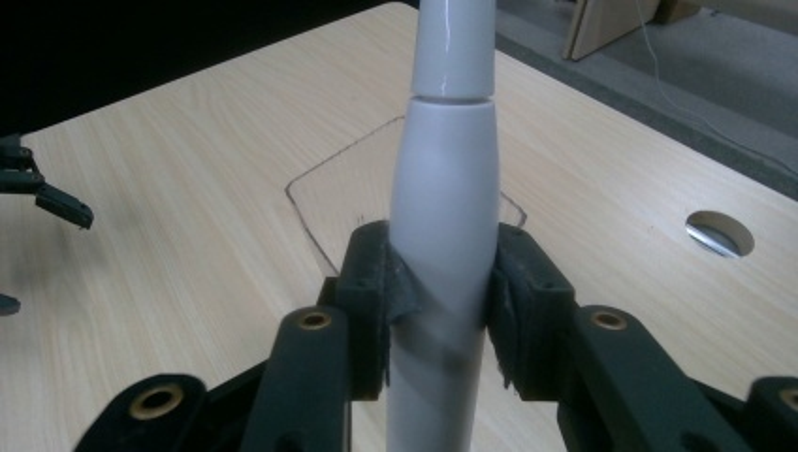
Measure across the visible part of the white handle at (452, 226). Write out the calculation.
True span: about 2.3 cm
Edge pixels: (390, 225), (497, 227)
Apparent span = sqrt((497 - 390)^2 + (227 - 225)^2) = 107 px
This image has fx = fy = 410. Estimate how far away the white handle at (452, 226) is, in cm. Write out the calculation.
Distance from the camera = focal length * true span / apparent span = 410 * 2.3 / 107 = 8.8 cm
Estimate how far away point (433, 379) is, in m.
0.095
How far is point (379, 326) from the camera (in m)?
0.073
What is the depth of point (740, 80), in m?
1.402
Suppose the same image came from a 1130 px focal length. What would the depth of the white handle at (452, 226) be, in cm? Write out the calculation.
Distance from the camera = focal length * true span / apparent span = 1130 * 2.3 / 107 = 24.3 cm
